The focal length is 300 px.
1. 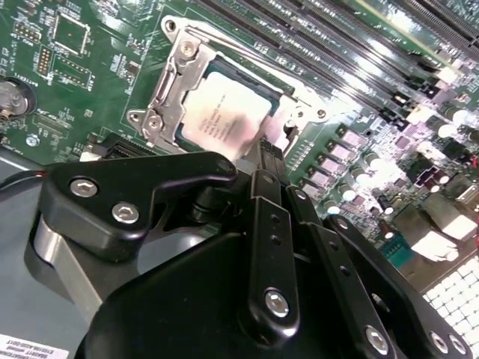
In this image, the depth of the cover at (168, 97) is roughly 0.16 m.
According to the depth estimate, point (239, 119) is 0.17 m from the camera.
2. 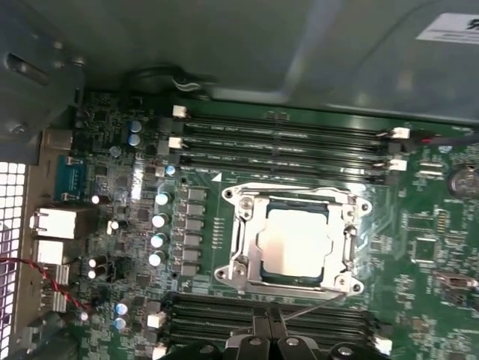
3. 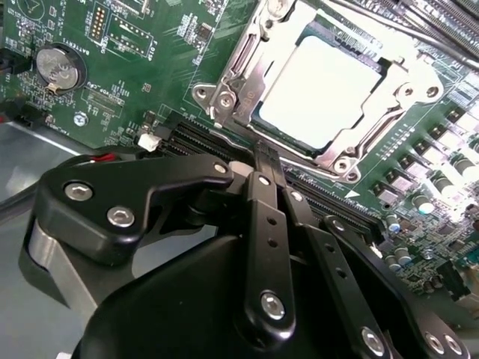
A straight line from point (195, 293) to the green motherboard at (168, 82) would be 0.11 m long.
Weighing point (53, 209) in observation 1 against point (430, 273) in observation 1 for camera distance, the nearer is point (53, 209) in observation 1.
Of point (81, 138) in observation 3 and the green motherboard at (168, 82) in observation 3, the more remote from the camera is point (81, 138) in observation 3.
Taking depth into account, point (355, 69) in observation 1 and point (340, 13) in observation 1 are 0.03 m apart.
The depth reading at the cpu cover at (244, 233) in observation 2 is 0.20 m.
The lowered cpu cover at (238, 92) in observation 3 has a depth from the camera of 0.14 m.
